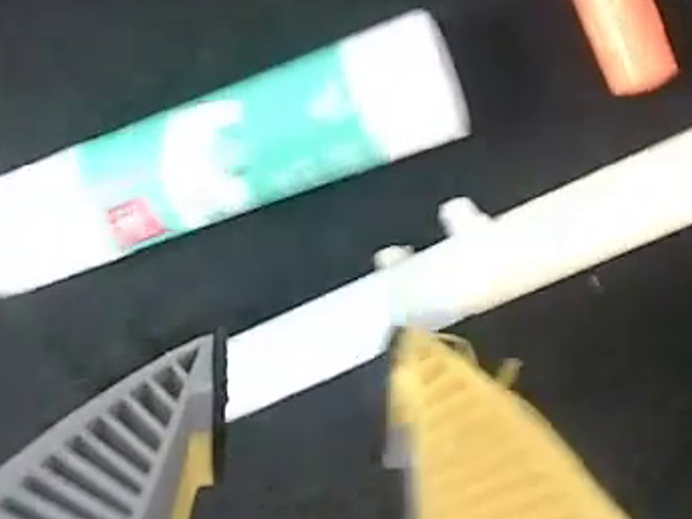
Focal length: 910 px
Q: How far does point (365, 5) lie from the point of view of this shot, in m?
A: It's 0.155m away.
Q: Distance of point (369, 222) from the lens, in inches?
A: 6.4in from the camera.
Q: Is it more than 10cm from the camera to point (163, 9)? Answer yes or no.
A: Yes.
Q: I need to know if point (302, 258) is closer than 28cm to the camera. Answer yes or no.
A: Yes.
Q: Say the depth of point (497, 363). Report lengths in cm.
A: That's 16.8cm.
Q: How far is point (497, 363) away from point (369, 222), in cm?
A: Roughly 3.4cm.
